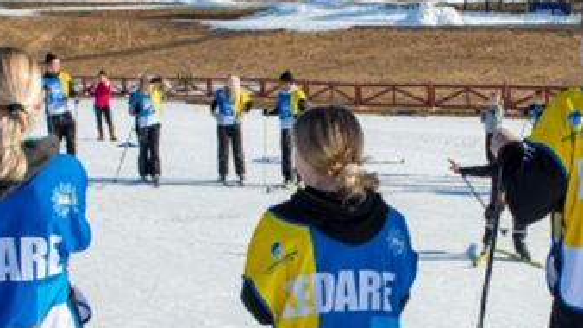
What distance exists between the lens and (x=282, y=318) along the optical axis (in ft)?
9.73

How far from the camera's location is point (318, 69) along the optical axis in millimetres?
44779

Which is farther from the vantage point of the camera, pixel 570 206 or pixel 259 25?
pixel 259 25

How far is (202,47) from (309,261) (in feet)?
164

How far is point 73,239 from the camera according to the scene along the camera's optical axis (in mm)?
2959

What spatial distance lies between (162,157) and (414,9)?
152ft

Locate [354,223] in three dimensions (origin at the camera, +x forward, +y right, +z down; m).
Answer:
(2.93, 0.20, 0.19)

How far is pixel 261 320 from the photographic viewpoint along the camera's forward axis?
302cm

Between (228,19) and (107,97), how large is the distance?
1746 inches

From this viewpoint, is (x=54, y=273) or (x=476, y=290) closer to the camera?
(x=54, y=273)

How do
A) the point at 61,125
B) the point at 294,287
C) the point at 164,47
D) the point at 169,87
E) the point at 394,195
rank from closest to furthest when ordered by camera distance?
the point at 294,287, the point at 394,195, the point at 61,125, the point at 169,87, the point at 164,47

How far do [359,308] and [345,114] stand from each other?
0.62 metres

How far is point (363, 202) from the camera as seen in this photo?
116 inches

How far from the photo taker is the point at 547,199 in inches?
123

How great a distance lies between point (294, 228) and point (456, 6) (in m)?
71.5

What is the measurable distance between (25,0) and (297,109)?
63686 mm

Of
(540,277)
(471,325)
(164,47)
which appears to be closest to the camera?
(471,325)

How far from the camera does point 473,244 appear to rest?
998cm

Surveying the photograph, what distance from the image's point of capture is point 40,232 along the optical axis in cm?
287

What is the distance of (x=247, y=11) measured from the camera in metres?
67.6

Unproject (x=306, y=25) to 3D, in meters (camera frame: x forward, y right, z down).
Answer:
(58.11, 0.87, -8.63)

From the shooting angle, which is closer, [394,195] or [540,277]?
[540,277]

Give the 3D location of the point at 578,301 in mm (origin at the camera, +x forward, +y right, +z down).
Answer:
(3169, 965, 464)
